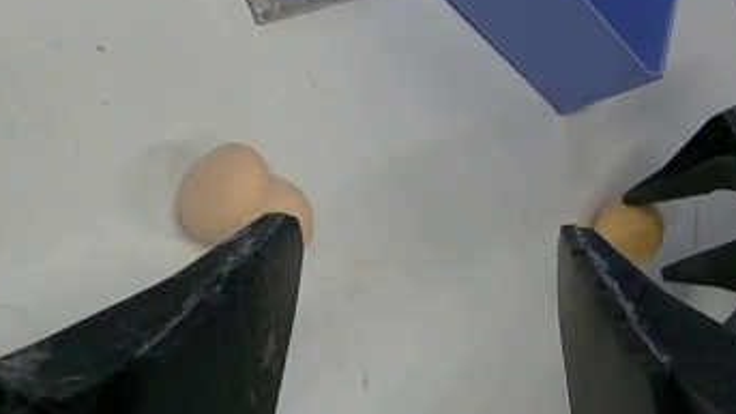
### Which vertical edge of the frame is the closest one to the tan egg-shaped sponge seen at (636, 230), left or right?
right

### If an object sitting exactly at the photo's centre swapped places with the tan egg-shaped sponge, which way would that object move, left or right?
right

